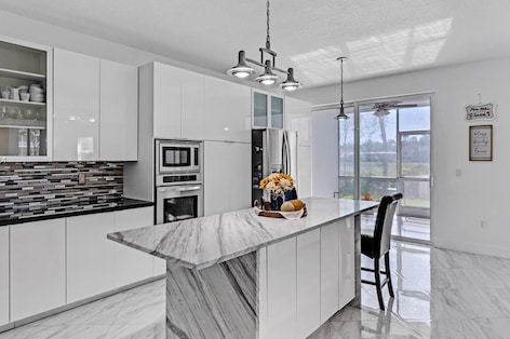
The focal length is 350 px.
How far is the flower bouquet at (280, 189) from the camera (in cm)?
252.1
